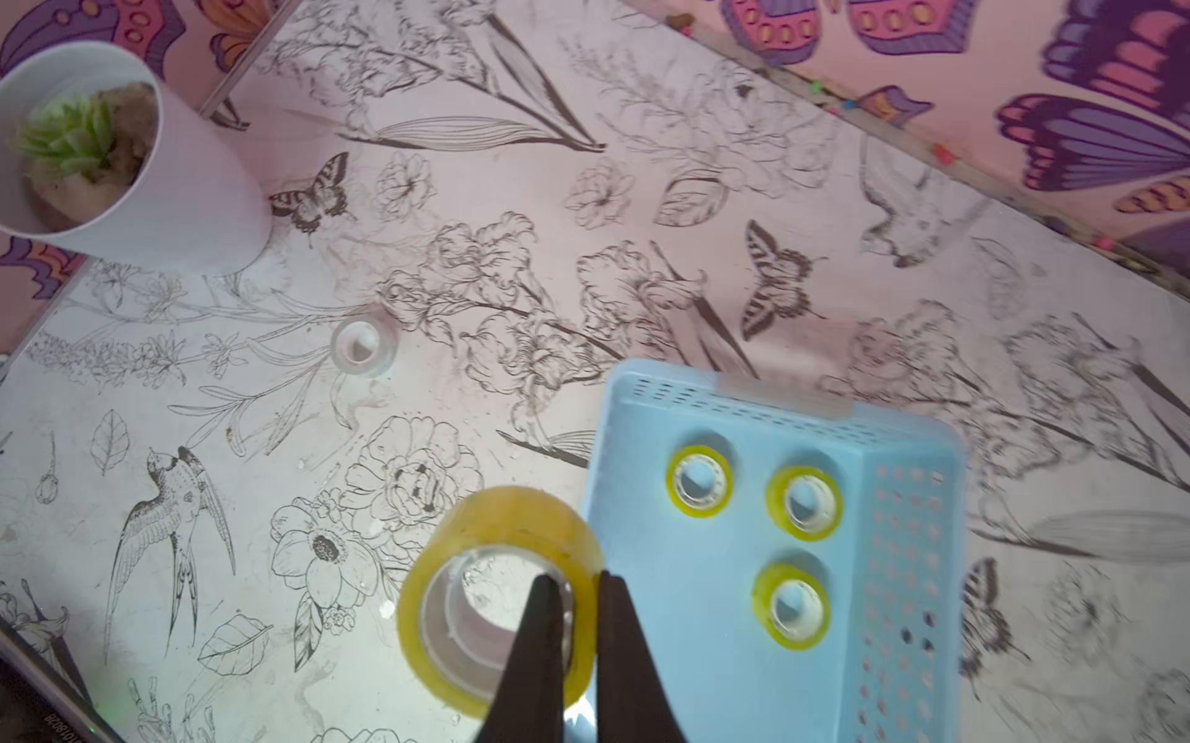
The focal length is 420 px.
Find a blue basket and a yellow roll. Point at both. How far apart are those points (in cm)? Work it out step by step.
Blue basket: at (869, 687), depth ≈ 27.2 cm
Yellow roll: at (799, 633), depth ≈ 28.9 cm
Gap across the image ≈ 4.4 cm
Depth gap = 28.9 − 27.2 = 1.7 cm
Distance = √(gap across the image² + depth gap²) = √(4.4² + 1.7²) = 4.7 cm
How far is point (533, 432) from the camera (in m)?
0.33
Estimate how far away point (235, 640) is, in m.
0.32
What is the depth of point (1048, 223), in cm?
34.7
